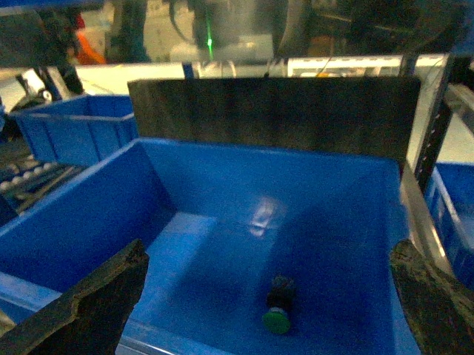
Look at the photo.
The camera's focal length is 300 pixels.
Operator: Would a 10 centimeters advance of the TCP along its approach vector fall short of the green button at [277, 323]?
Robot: Yep.
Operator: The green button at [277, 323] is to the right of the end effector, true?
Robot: Yep.
